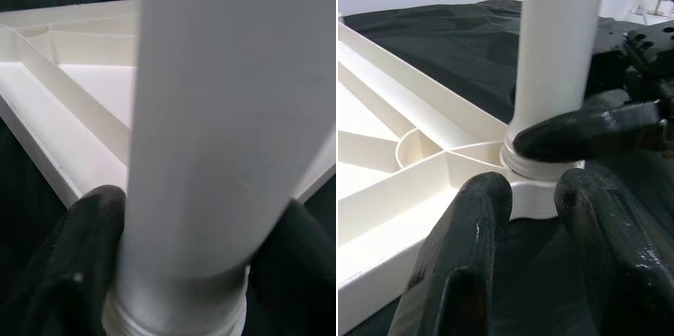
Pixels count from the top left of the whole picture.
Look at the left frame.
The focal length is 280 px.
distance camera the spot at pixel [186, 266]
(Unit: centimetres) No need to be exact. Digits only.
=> 6
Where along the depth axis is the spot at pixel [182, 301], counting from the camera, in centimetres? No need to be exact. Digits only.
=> 7
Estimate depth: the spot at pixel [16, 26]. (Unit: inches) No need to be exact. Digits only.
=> 10
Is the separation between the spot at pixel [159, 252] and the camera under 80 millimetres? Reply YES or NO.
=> YES.
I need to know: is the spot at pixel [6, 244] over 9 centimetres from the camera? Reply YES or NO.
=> YES.
